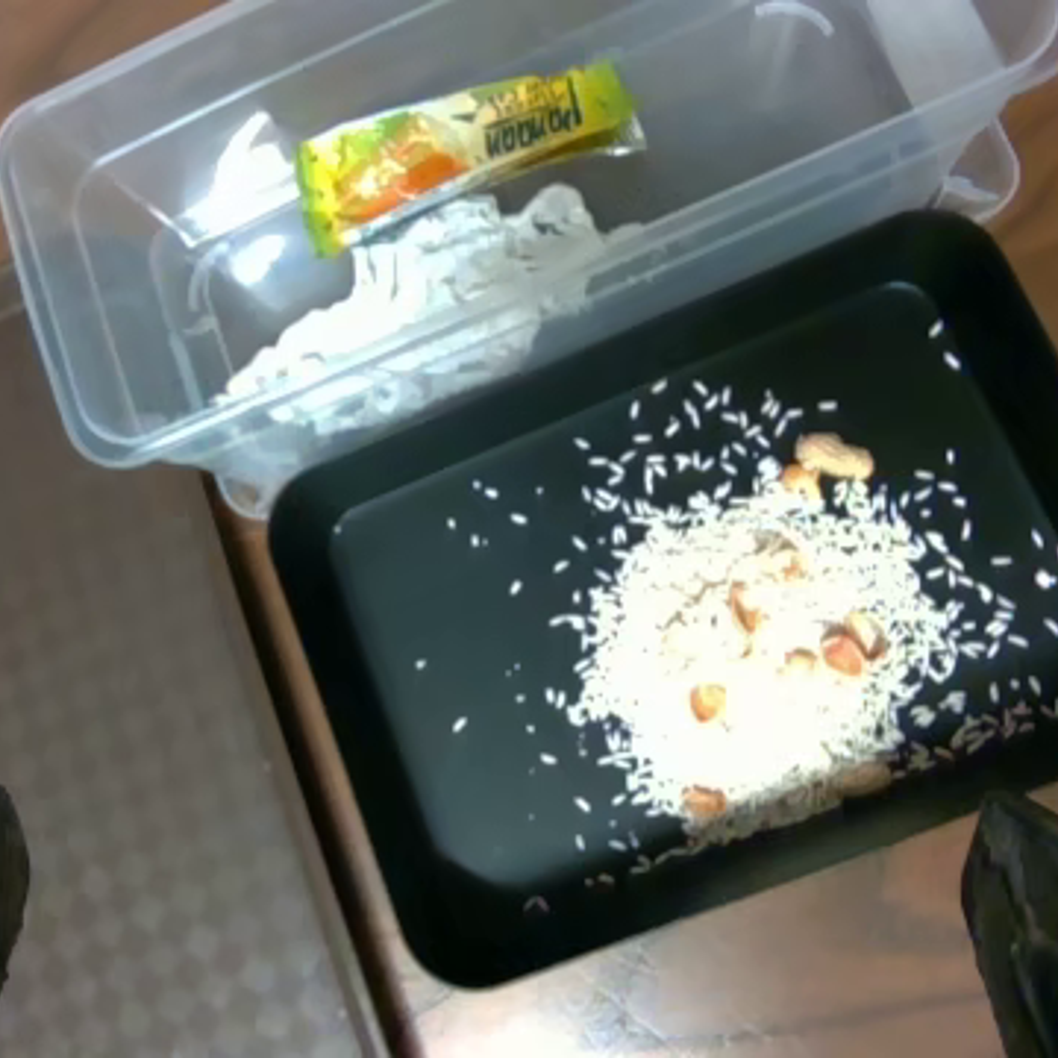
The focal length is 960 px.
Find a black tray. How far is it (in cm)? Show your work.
Position in the image: (853, 327)
Endpoints: (637, 331), (835, 860)
Size in the image = √((835 - 637)² + (860 - 331)²) = 565 px
Real size ≈ 19.9 cm
Distance = focal length × real size / size in the image = 960 × 19.9 / 565 = 33.8 cm
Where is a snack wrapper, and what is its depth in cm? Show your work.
Position in the image: (404, 160)
Endpoints: (305, 201), (624, 90)
Size in the image = √((624 - 305)² + (201 - 90)²) = 338 px
Real size ≈ 13.2 cm
Distance = focal length × real size / size in the image = 960 × 13.2 / 338 = 37.5 cm
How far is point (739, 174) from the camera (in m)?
0.379
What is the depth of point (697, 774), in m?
0.341
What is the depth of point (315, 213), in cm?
36.6
